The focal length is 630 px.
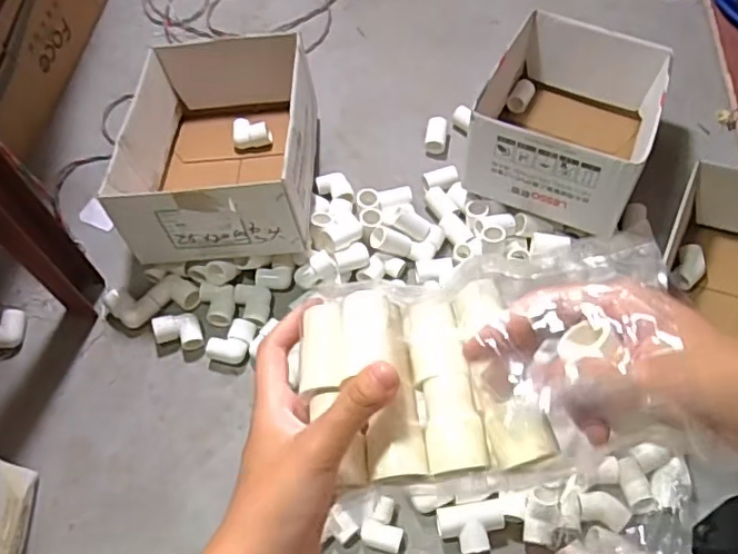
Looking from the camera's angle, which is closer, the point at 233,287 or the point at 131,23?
the point at 233,287

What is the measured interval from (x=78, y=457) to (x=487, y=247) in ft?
1.821

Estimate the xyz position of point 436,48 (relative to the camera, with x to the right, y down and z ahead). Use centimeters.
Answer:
(11.5, -39.1, 107.9)

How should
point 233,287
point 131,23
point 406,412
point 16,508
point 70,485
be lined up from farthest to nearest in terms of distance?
point 131,23 → point 233,287 → point 70,485 → point 16,508 → point 406,412

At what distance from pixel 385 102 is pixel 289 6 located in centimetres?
27.2

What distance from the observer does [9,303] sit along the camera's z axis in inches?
33.65

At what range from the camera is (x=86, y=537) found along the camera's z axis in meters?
0.710

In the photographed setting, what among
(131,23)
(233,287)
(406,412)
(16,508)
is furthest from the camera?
(131,23)

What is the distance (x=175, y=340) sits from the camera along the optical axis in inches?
32.52

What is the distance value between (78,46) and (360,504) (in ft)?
2.763

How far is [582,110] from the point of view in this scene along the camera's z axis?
3.276 feet

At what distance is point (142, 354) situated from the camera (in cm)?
81.3

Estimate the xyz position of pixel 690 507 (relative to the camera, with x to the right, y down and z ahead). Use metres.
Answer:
(0.371, 0.266, 0.709)

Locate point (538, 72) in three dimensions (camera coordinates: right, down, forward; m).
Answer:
(0.271, -0.326, 0.997)

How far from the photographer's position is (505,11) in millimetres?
1113

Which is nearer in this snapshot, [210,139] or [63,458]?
[63,458]

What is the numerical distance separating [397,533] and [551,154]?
476 mm

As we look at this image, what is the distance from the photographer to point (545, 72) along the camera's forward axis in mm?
997

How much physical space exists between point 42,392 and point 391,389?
656 mm

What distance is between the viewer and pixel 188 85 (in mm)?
945

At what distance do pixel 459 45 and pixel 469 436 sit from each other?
90.7 cm

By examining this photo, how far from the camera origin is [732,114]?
0.989 meters

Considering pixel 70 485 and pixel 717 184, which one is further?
pixel 717 184
